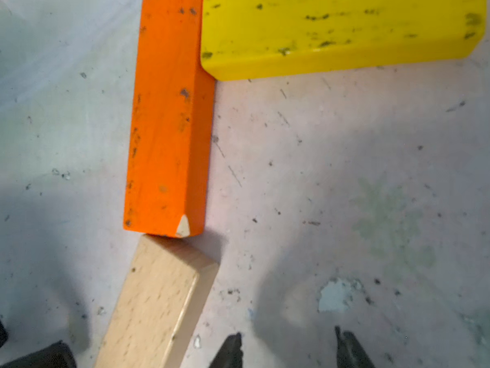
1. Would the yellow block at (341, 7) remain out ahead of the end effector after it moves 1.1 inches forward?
yes
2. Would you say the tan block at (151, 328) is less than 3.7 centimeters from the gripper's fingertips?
no
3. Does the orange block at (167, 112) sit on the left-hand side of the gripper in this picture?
yes
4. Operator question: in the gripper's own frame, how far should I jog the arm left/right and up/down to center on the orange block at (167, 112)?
Go 0.045 meters left and 0.065 meters up.
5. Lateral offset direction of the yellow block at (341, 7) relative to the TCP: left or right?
I'm going with right.
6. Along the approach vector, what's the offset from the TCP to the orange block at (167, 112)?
That'd be 0.043 meters.
